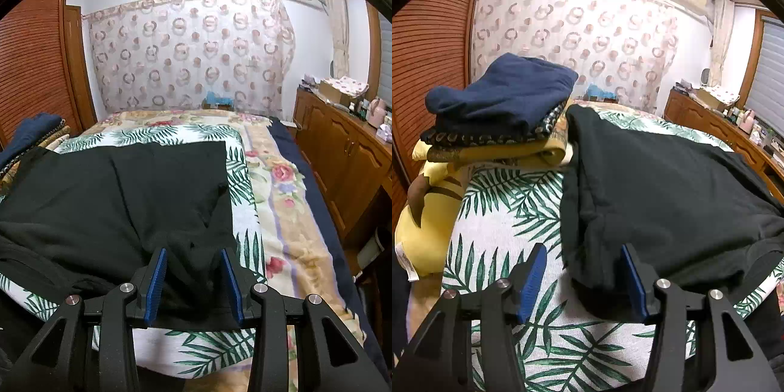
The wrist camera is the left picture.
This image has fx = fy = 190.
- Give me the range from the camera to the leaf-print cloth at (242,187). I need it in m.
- About 0.28 meters from the camera.
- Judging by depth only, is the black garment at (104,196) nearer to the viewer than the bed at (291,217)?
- yes
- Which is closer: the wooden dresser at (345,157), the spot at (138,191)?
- I'd say the spot at (138,191).
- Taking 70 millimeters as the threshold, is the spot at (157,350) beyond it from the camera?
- yes
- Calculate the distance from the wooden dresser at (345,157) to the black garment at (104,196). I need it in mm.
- Close to 1306 millimeters.
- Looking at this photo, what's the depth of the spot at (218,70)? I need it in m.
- Estimated at 1.59 meters.
